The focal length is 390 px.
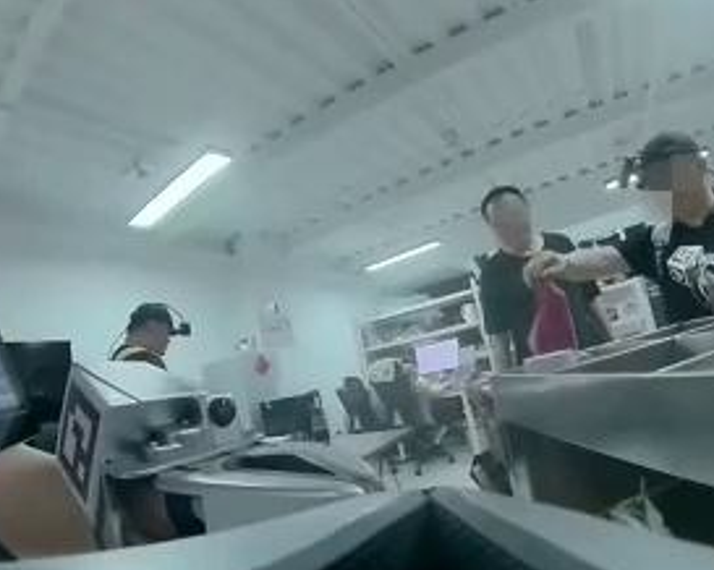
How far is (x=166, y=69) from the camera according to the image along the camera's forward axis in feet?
6.506

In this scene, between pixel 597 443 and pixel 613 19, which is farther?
pixel 613 19

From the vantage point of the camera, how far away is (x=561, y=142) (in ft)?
9.443

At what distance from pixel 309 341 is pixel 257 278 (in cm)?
88.6

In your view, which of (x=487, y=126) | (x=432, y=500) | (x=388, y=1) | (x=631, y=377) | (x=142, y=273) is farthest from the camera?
(x=142, y=273)

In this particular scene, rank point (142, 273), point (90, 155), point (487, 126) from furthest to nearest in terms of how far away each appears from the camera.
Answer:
1. point (142, 273)
2. point (487, 126)
3. point (90, 155)

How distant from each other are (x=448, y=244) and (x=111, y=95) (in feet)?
11.120

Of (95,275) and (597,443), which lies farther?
(95,275)

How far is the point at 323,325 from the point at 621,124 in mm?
3645

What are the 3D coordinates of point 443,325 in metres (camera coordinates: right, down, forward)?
(0.944, 0.453, 4.266)

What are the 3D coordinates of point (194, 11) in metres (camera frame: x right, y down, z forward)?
(-0.818, -1.283, 1.655)

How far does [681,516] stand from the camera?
43.7 cm

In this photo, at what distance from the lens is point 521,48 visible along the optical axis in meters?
2.062

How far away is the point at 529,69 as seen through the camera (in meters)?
2.255

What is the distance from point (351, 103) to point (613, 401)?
249.2 centimetres

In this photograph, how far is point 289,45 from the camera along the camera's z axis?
197.9cm

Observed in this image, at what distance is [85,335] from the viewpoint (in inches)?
119.77

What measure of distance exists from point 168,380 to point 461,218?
13.880 feet

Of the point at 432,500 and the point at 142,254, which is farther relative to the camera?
the point at 142,254

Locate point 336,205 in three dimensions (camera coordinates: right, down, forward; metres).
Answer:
(-0.223, -0.807, 3.996)

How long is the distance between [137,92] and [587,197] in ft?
12.873

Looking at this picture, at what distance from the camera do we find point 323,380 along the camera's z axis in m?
4.241

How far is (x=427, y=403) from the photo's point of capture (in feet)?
12.002
